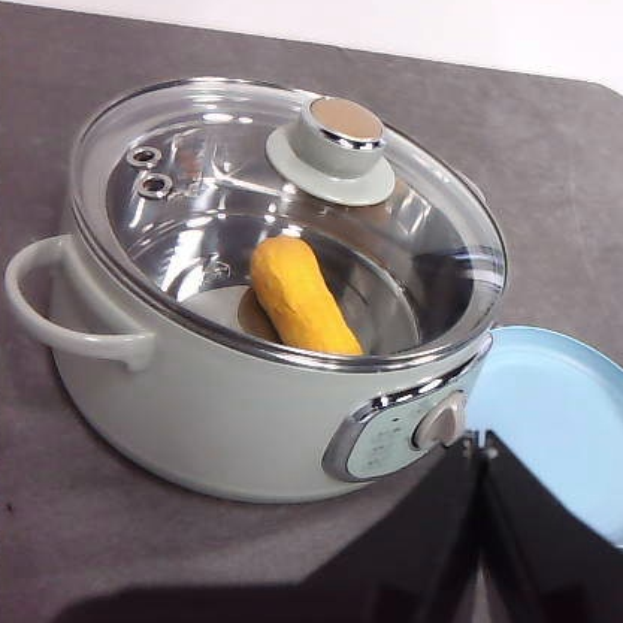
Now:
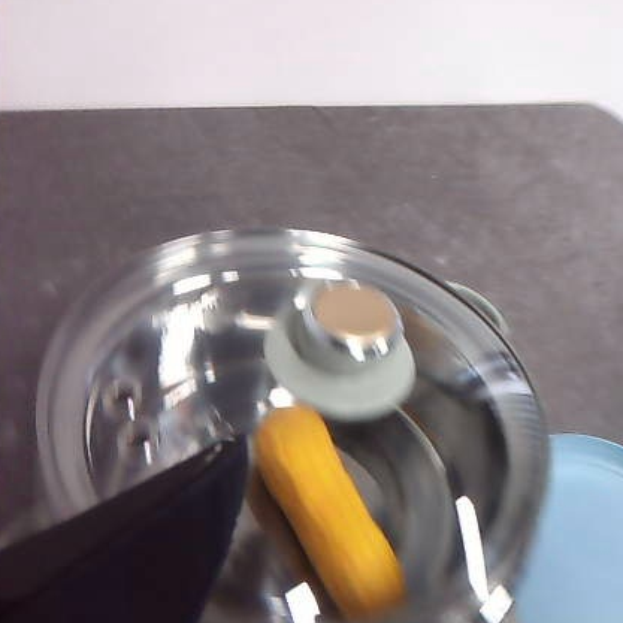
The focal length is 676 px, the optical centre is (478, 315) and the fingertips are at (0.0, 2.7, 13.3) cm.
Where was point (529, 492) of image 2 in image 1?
[484, 314]
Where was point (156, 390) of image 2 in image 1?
[172, 176]
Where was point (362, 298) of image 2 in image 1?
[355, 112]
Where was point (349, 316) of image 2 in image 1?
[342, 120]
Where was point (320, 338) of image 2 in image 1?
[314, 127]
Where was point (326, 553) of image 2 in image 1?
[303, 340]
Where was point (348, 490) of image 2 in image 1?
[329, 299]
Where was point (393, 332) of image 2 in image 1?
[379, 140]
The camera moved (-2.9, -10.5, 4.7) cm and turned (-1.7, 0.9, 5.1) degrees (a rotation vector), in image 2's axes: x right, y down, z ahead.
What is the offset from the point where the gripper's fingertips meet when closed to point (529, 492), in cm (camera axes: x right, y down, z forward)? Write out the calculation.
Match in image 1: (484, 314)
Lens distortion: small
Without the rotation = (484, 314) rotated by (1.7, -0.9, -5.1) degrees = (472, 294)
Shift in y = 294 − 492 = -198 px
Pixels from centre = 294 − 315 = -21 px
Depth = (focal length × move down − pixels from centre × move ahead) ÷ shift = (676 × (-10.5) − (-21) × 4.7) ÷ (-198) = (-7098 − (-98.7)) ÷ (-198) = -6999.3 ÷ (-198) = 35.4 cm
Right of the camera = (x − centre x) × depth ÷ focal length = (529 − 478) × 35.4 ÷ 676 = 2.7 cm
Down from the camera = (y − centre y) × depth ÷ focal length = (492 − 315) × 35.4 ÷ 676 = 9.3 cm
From the fingertips = (right, down, depth) − fingertips = (2.7, 9.3, 35.4) − (0.0, 2.7, 13.3) = (2.7, 6.6, 22.1) cm
Would closing now pinch that exact spot? no
